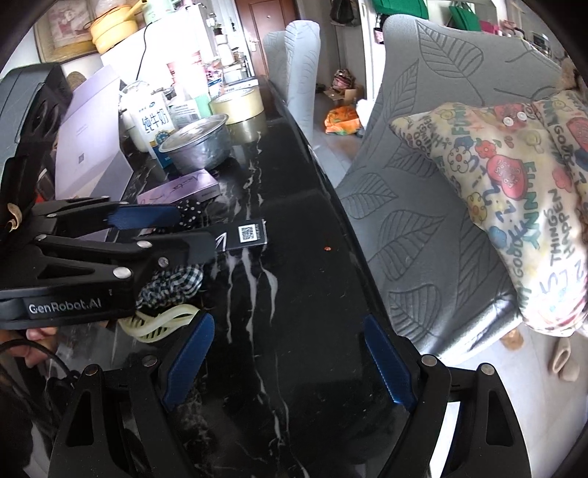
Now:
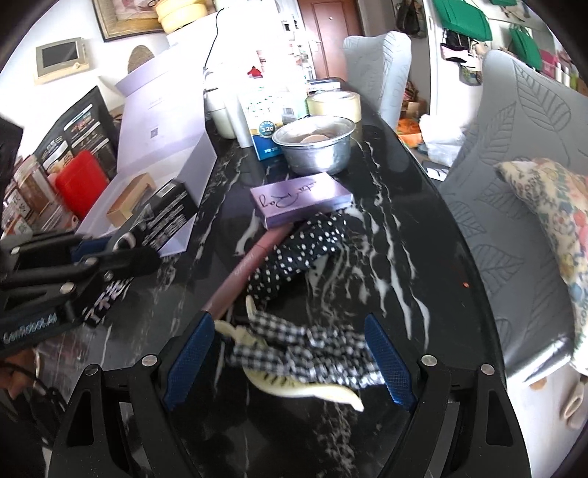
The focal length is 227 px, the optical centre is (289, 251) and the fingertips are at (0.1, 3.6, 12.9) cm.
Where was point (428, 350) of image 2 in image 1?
[274, 320]
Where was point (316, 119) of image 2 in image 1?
[201, 120]
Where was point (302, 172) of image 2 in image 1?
[185, 173]
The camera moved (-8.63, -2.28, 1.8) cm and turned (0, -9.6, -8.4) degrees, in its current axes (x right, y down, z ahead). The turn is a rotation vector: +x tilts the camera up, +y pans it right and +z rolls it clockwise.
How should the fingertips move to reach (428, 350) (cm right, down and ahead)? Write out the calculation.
Match in image 1: (274, 320)
Lens distortion: too large to triangulate
Estimated depth ≈ 12.1 cm
Right of the camera ≈ 9.4 cm
Down from the camera ≈ 6.7 cm
From the fingertips = (right, down, depth) - fingertips = (9.4, 6.7, 12.1) - (0.1, 3.6, 12.9) = (9.3, 3.1, -0.8) cm
Between the fingers? no
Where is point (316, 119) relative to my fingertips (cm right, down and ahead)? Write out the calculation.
Match in image 1: (201, 120)
Lens distortion: too large to triangulate
Estimated depth ≈ 26.6 cm
Right of the camera ≈ 3.7 cm
Down from the camera ≈ -17.7 cm
From the fingertips = (right, down, depth) - fingertips = (3.7, -17.7, 26.6) - (0.1, 3.6, 12.9) = (3.6, -21.3, 13.7) cm
Between the fingers? no
